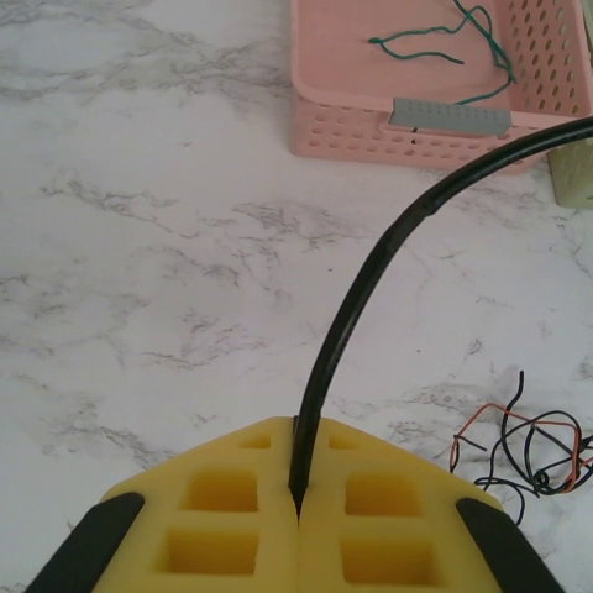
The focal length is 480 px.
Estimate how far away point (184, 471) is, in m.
0.07
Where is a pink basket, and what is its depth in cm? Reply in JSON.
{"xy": [326, 46], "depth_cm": 41.3}
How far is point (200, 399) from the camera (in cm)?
31.6
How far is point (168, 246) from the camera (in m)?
0.35
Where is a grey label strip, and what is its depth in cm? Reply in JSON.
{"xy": [412, 114], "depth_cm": 30.3}
